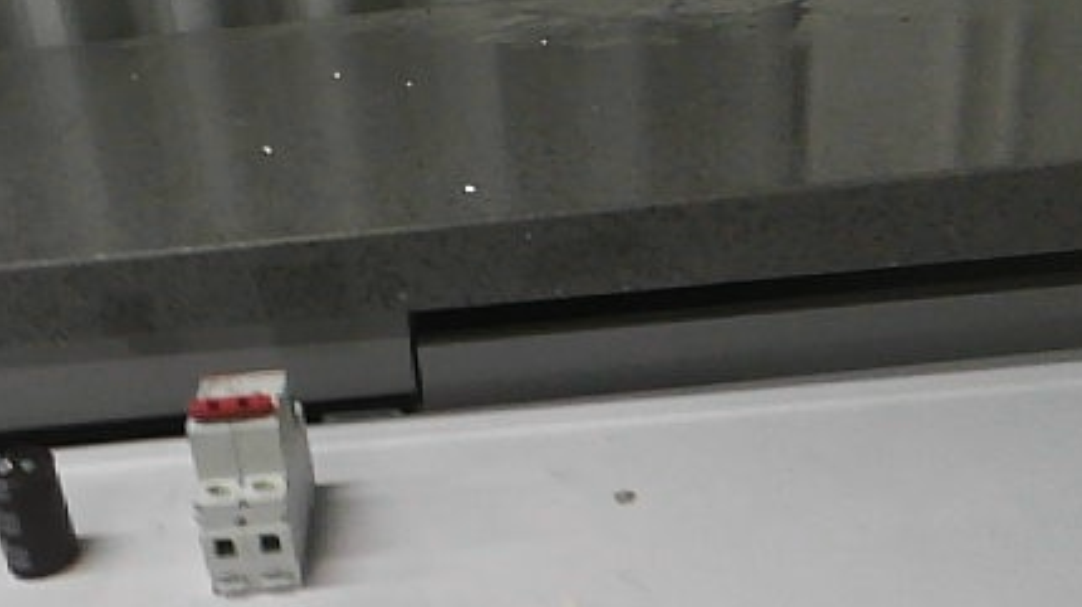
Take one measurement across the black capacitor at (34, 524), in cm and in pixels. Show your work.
Real span ≈ 5.3 cm
Edges: (9, 448), (50, 572)
Apparent span = √((50 - 9)² + (572 - 448)²) = 131 px
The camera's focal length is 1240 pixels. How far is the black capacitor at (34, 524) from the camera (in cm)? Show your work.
Distance from the camera = focal length × real span / apparent span = 1240 × 5.3 / 131 = 50.2 cm
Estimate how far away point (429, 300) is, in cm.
55.1
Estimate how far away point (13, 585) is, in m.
0.506
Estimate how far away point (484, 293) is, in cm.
54.9
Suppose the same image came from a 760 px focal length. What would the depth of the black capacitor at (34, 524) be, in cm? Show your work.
Distance from the camera = focal length × real span / apparent span = 760 × 5.3 / 131 = 30.7 cm
